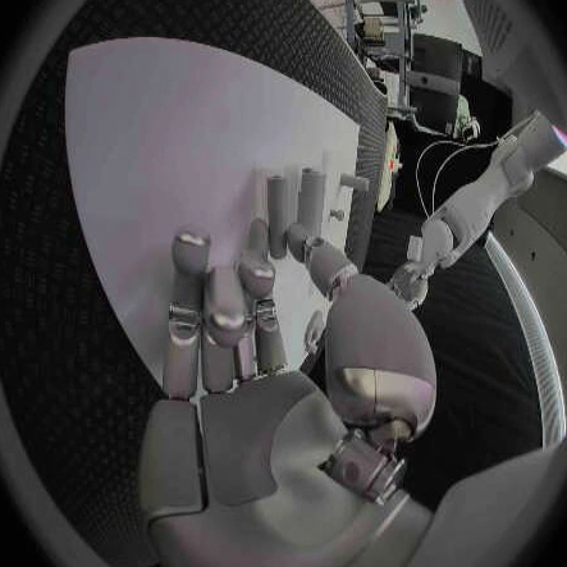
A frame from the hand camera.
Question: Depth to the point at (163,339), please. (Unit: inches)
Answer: 3.7 in

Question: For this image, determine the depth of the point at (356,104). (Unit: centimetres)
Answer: 22.4 cm

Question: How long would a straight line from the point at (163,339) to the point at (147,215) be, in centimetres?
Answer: 6.4 cm

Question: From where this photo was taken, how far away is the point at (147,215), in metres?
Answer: 0.069 m

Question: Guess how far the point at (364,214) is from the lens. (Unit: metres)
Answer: 0.458 m

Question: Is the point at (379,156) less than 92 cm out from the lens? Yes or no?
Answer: yes

